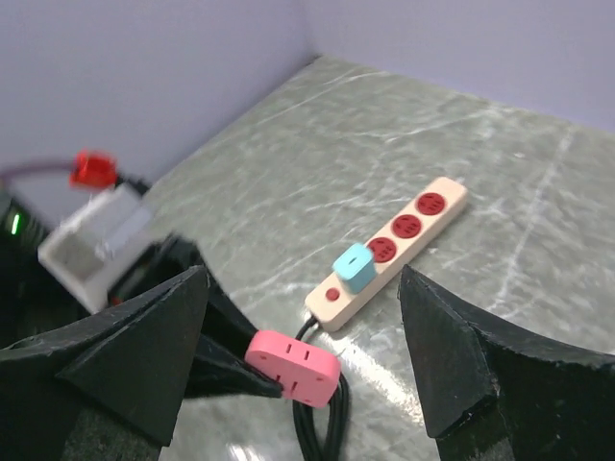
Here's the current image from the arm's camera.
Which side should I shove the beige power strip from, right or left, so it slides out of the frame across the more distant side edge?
Right.

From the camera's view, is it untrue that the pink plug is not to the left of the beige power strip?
Yes.

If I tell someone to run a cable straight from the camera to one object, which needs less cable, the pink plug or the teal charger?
The pink plug.

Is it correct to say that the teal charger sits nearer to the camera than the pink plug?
No.

